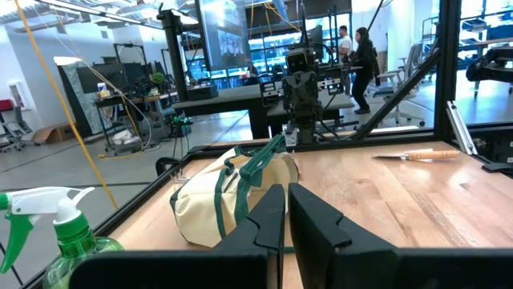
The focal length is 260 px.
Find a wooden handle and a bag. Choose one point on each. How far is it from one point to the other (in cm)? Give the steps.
Wooden handle: pixel (442, 153), depth ≈ 57.8 cm
Bag: pixel (214, 201), depth ≈ 33.7 cm
Difference in the image plane ≈ 47.4 cm
Depth difference = 57.8 - 33.7 = 24.1 cm
Total distance = √(difference in the image plane² + depth difference²) = √(47.4² + 24.1²) = 53.2 cm
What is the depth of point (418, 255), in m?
0.035
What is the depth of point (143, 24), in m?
5.150
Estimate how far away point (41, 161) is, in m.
4.557
